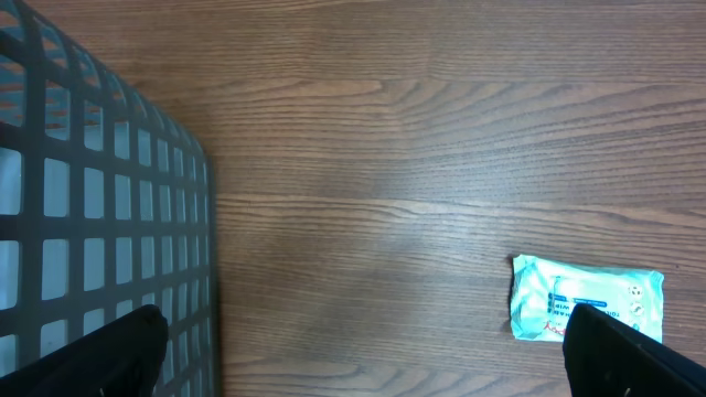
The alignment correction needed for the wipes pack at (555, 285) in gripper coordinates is 17.7 cm right and 13.4 cm down.
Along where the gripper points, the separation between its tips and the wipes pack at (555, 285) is 17.9 cm.
